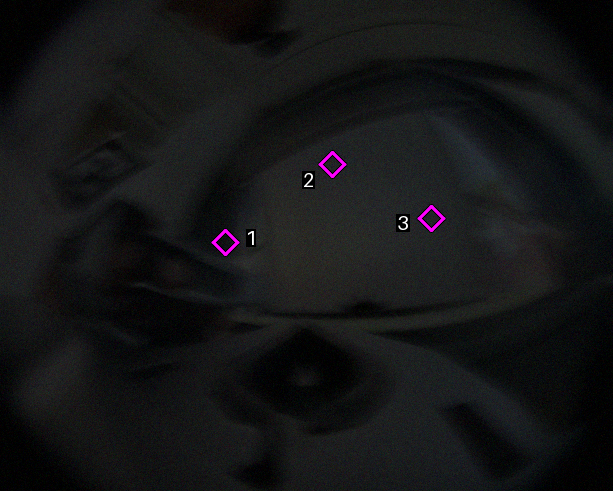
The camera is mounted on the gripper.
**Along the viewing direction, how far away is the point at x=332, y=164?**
511 mm

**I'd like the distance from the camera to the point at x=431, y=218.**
355 mm

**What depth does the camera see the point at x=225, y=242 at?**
480 mm

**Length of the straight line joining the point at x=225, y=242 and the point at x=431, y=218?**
677 mm

